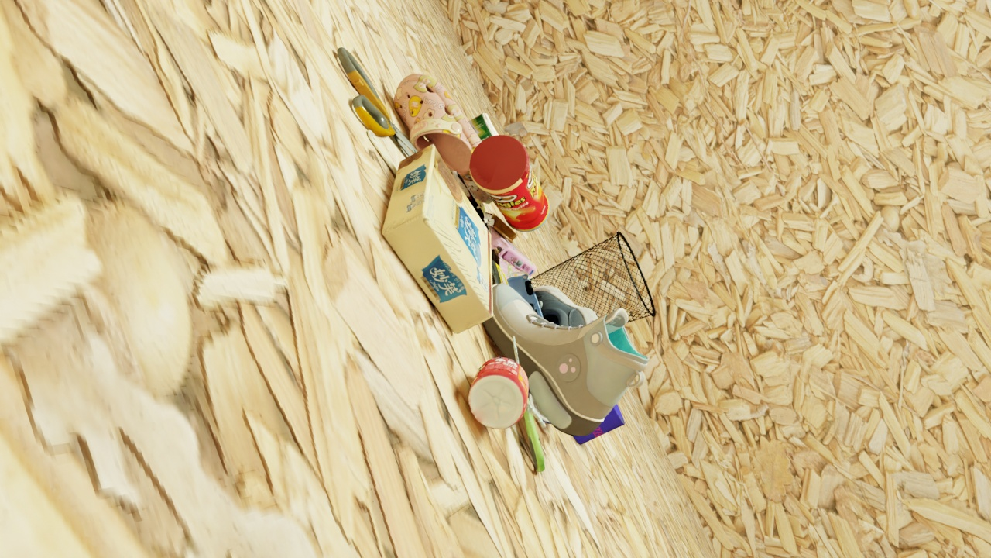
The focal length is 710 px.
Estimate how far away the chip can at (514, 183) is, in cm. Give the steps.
Edges: (489, 137), (529, 230)
Actual size across the view ≈ 15.9 cm
Size in pixels = √((529 - 489)² + (230 - 137)²) = 101 px
Distance = focal length × actual size / size in pixels = 710 × 15.9 / 101 = 111.8 cm
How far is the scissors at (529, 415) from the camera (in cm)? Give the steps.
Edges: (512, 336), (542, 471)
Actual size across the view ≈ 16.6 cm
Size in pixels = √((542 - 512)² + (471 - 336)²) = 138 px
Distance = focal length × actual size / size in pixels = 710 × 16.6 / 138 = 85.4 cm
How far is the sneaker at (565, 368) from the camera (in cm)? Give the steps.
Edges: (504, 355), (644, 356)
Actual size across the view ≈ 18.3 cm
Size in pixels = √((644 - 504)² + (356 - 355)²) = 140 px
Distance = focal length × actual size / size in pixels = 710 × 18.3 / 140 = 92.8 cm
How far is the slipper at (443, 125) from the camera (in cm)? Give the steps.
Edges: (398, 84), (469, 174)
Actual size across the view ≈ 17.7 cm
Size in pixels = √((469 - 398)² + (174 - 84)²) = 115 px
Distance = focal length × actual size / size in pixels = 710 × 17.7 / 115 = 109.3 cm
